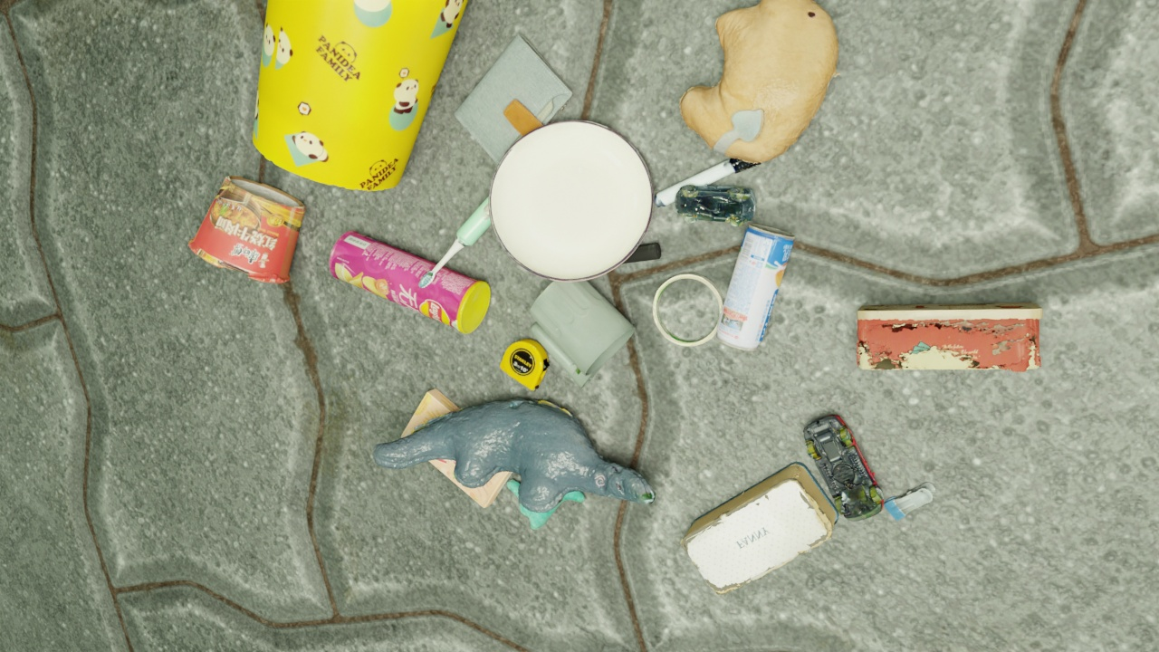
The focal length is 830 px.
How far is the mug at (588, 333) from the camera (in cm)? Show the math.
Edges: (541, 291), (609, 359)
True span across the view: about 11.7 cm
Span in pixels = sqrt((609 - 541)^2 + (359 - 291)^2) = 96 px
Depth = focal length * true span / span in pixels = 830 * 11.7 / 96 = 101.2 cm
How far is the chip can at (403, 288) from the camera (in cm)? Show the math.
Edges: (331, 252), (487, 312)
True span across the view: about 21.9 cm
Span in pixels = sqrt((487 - 331)^2 + (312 - 252)^2) = 167 px
Depth = focal length * true span / span in pixels = 830 * 21.9 / 167 = 108.8 cm
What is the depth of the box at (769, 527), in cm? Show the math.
Edges: (696, 567), (824, 493)
True span across the view: about 17.1 cm
Span in pixels = sqrt((824 - 696)^2 + (567 - 493)^2) = 148 px
Depth = focal length * true span / span in pixels = 830 * 17.1 / 148 = 95.9 cm
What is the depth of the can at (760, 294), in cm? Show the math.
Edges: (773, 229), (733, 347)
True span across the view: about 13.9 cm
Span in pixels = sqrt((773 - 733)^2 + (347 - 229)^2) = 125 px
Depth = focal length * true span / span in pixels = 830 * 13.9 / 125 = 92.3 cm
